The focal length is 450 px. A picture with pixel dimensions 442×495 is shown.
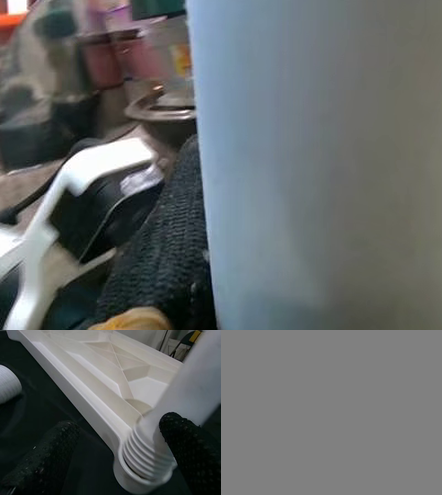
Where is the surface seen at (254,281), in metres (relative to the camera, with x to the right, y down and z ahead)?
(0.005, 0.017, 0.066)

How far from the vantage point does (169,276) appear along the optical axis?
6.7 cm

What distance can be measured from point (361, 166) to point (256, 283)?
0.084ft

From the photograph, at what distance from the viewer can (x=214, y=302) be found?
0.07 m

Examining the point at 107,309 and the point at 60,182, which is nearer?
the point at 107,309

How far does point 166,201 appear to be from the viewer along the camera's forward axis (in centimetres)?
7.4

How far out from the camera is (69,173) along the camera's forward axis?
18.2 cm

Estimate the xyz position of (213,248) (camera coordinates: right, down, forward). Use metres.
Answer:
(-0.001, 0.013, 0.069)

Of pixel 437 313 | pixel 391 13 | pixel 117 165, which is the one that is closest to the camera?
pixel 391 13

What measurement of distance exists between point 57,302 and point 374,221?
0.535 feet

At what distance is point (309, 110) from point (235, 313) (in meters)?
0.04

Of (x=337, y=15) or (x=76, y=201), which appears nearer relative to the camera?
(x=337, y=15)

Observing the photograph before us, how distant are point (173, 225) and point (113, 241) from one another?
0.397 ft

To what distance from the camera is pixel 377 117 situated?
0.152ft

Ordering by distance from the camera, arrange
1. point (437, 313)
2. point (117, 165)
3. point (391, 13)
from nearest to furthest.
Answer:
1. point (391, 13)
2. point (437, 313)
3. point (117, 165)

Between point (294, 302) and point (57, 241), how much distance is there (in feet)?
0.48

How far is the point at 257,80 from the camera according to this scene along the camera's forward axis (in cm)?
4.9

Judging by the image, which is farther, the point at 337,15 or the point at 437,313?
the point at 437,313

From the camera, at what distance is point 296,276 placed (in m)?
0.06

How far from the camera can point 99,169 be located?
17.7cm

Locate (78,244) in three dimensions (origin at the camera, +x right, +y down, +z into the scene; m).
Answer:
(-0.055, 0.031, 0.183)

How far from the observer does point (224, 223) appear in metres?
0.07
